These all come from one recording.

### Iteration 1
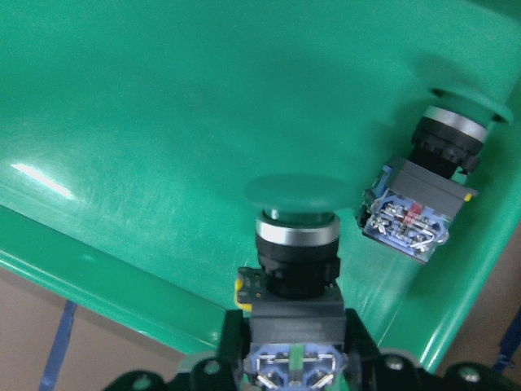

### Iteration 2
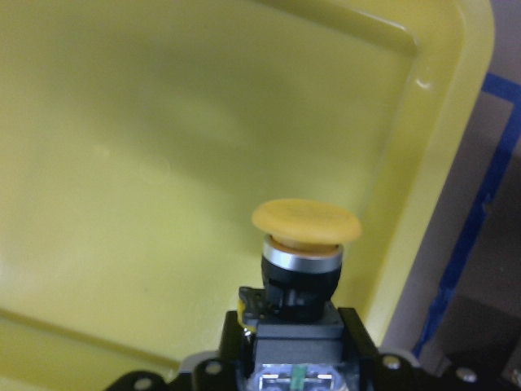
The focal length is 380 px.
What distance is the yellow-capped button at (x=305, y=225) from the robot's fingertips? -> Looks like 52 millimetres.
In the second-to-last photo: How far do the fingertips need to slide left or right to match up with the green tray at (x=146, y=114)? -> 76 millimetres left or so.
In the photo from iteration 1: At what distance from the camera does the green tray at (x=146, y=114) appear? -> It's about 210 millimetres away.
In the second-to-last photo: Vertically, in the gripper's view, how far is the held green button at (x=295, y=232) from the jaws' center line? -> 47 millimetres up relative to the gripper axis.
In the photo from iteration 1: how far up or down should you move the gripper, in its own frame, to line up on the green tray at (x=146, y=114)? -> Go 96 millimetres up.
